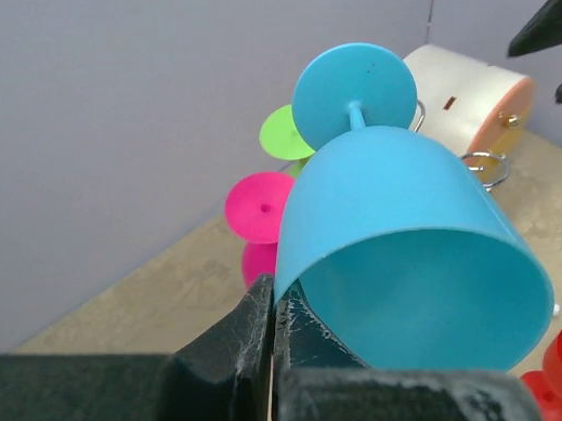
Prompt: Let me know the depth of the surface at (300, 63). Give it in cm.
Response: approximately 76.1 cm

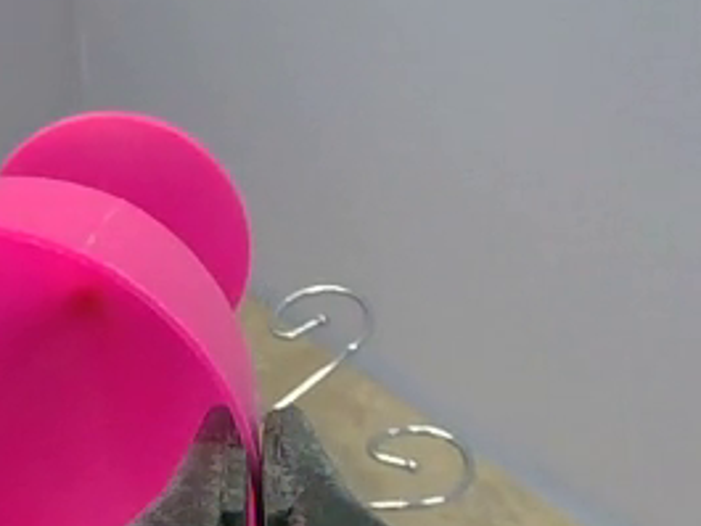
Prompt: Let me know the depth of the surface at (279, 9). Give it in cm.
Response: approximately 84.7 cm

